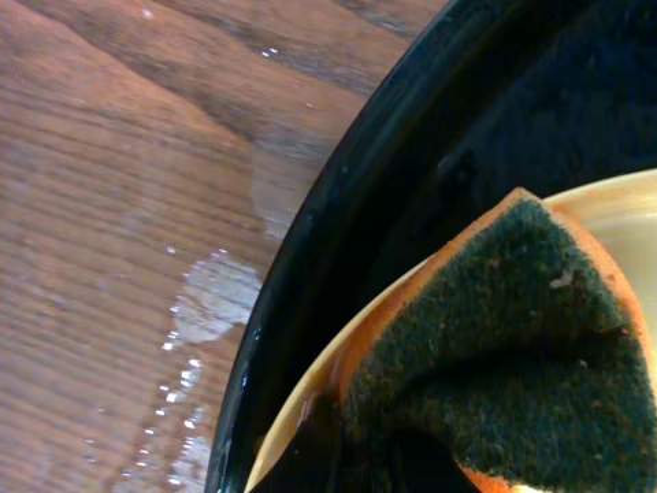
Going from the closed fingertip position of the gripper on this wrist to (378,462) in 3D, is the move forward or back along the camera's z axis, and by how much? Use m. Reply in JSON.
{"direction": "back", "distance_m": 0.020}

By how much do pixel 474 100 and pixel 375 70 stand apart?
0.023m

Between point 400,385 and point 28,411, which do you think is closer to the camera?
point 400,385

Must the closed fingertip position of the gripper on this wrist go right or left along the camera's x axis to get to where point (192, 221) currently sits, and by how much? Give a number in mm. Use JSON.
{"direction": "left", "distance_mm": 39}

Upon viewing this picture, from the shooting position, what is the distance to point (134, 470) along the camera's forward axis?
0.119m

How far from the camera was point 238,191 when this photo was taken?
0.350 ft

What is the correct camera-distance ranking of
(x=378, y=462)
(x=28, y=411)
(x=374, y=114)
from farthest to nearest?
(x=28, y=411), (x=374, y=114), (x=378, y=462)

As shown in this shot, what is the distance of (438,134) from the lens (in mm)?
99

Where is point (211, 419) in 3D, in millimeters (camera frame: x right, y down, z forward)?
(-29, 44, 114)

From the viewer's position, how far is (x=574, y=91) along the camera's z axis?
9.5cm

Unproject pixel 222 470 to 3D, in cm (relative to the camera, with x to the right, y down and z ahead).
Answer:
(-2.6, 5.6, 11.3)

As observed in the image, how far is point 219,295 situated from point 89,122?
0.052 meters

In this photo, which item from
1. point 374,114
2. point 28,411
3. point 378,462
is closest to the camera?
point 378,462

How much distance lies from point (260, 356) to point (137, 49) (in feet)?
0.254

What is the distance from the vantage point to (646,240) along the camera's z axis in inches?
3.66

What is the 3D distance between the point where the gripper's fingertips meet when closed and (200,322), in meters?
0.044

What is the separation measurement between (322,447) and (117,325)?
0.238ft

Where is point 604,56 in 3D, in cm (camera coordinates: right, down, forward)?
(6.1, -4.2, 9.3)

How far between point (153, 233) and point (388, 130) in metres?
0.061

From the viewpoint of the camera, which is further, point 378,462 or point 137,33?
point 137,33

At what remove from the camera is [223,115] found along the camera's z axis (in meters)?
0.105

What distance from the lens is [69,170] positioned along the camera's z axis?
11.3 centimetres

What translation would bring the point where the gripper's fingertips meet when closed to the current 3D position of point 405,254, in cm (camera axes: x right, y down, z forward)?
(1.1, -3.2, 0.8)

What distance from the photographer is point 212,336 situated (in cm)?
11.2

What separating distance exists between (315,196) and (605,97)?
0.226 ft

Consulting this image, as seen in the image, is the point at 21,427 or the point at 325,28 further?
the point at 21,427

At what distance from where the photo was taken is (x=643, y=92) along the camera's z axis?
0.093 m
